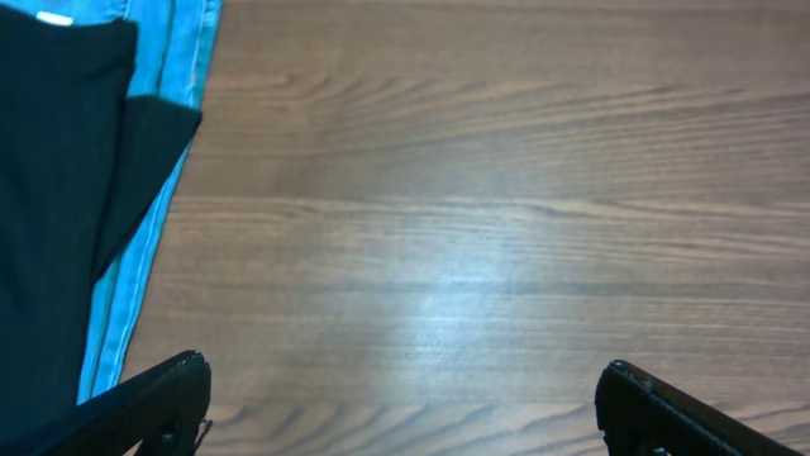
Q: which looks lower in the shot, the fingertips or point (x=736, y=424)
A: point (x=736, y=424)
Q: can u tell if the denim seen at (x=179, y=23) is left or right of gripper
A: left
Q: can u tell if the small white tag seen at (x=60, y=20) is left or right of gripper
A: left
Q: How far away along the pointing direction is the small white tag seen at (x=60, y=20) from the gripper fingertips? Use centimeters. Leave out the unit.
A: 32.4
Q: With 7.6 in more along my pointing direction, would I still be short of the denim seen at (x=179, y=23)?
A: yes
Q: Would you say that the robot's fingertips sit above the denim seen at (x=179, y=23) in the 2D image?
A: no
